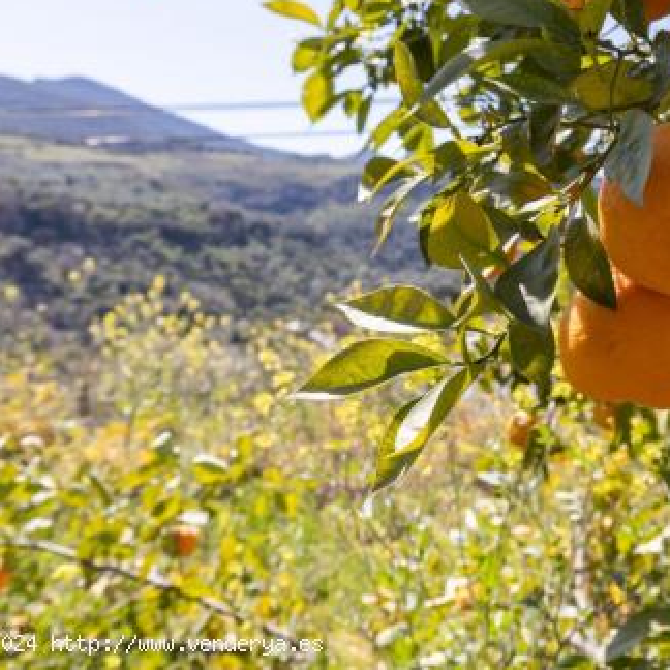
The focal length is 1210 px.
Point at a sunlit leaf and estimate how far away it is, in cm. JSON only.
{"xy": [369, 367], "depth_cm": 57.9}
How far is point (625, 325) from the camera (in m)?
0.607
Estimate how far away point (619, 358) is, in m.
0.608
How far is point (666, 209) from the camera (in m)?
0.535
